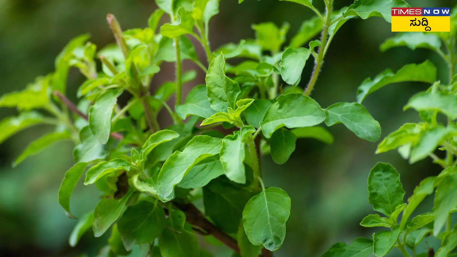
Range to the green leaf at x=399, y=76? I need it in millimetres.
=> 292 millimetres.
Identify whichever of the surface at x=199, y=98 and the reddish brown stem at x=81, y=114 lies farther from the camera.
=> The reddish brown stem at x=81, y=114.
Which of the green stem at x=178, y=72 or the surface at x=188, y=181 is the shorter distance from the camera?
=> The surface at x=188, y=181.
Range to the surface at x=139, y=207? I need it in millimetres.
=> 270 millimetres.
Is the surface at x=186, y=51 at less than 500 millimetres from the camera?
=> Yep.
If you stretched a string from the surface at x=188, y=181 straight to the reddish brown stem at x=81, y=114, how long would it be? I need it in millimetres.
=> 110 millimetres.
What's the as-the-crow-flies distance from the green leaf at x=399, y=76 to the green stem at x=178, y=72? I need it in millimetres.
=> 111 millimetres.
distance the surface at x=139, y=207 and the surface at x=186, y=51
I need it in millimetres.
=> 85 millimetres.
